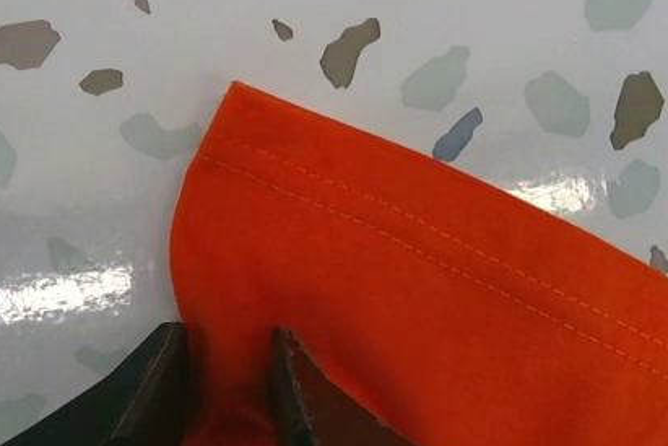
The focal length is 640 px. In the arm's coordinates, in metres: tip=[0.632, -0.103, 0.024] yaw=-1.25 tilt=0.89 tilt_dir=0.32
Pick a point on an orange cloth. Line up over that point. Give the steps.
Orange cloth: pixel (382, 275)
Going straight down, the gripper lands at: (227, 335)
Gap right in the image ≈ 0.036 m
Gap up in the image ≈ 0.014 m
Image right, in the arm's axes = (cos(yaw), sin(yaw)) = (cos(-1.25), sin(-1.25)) = (0.315, -0.949)
Image up, in the arm's axes = (-sin(yaw), cos(yaw)) = (0.949, 0.315)
Move = gap right · image right + gap up · image up = 0.036 · (0.315, -0.949) + 0.014 · (0.949, 0.315) = (0.025, -0.030) m
Goal = tip + move = (0.632, -0.103) + (0.025, -0.030) = (0.657, -0.133) m
Length of the move = √(0.025² + (-0.030)²) = 0.039 m
Lined up before moving (within 0.02 m)? 0.039 ≥ 0.02, so no
